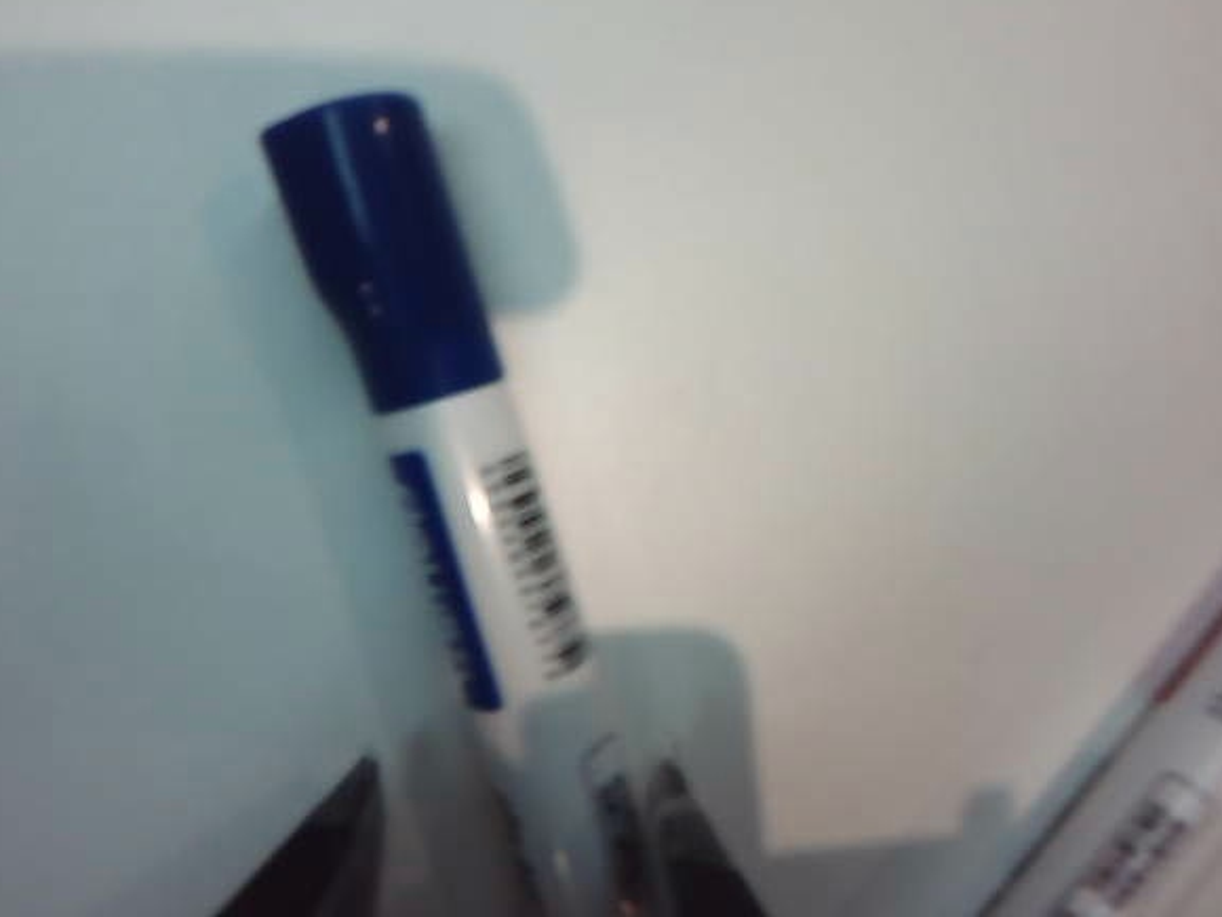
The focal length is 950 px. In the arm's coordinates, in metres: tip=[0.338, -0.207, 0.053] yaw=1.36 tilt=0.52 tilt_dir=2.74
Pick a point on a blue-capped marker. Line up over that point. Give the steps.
Blue-capped marker: at (350, 159)
Where the gripper would land: (515, 771)
Gap right in the picture ≈ -0.018 m
Gap up in the picture ≈ 0.063 m
Picture right, in the arm's axes = (cos(yaw), sin(yaw)) = (cos(1.36), sin(1.36)) = (0.209, 0.978)
Picture up, in the arm's axes = (-sin(yaw), cos(yaw)) = (-0.978, 0.209)
Move = gap right × picture right + gap up × picture up = -0.018 × (0.209, 0.978) + 0.063 × (-0.978, 0.209) = (-0.065, -0.004) m
New position = tip + move = (0.338, -0.207) + (-0.065, -0.004) = (0.273, -0.211) m
Distance to move = √((-0.065)² + (-0.004)²) = 0.065 m
Lined up before moving (within 0.02 m)? 0.065 ≥ 0.02, so no
